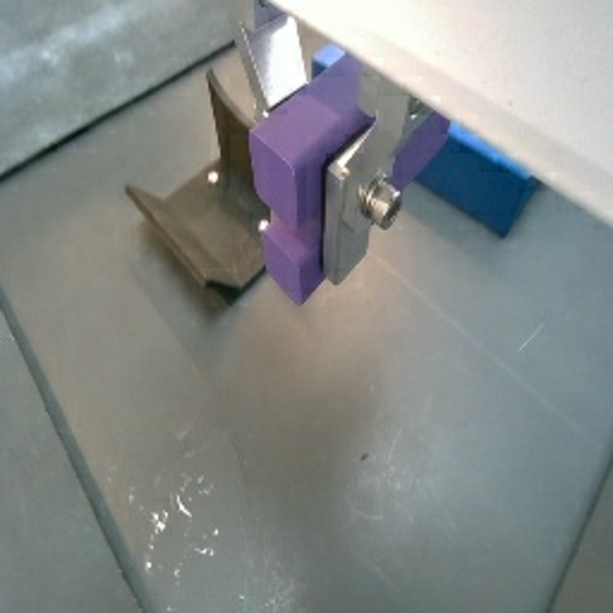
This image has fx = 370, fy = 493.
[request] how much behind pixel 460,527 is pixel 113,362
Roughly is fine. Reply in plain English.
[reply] Relative to pixel 460,527, pixel 113,362 is further back by 0.06 m.
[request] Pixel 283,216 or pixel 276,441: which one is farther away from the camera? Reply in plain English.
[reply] In terms of distance to the camera, between pixel 283,216 and pixel 276,441 the larger belongs to pixel 276,441.
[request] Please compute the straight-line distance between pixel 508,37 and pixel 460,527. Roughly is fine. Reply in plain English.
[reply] Measured point to point, pixel 508,37 and pixel 460,527 are 0.22 m apart.
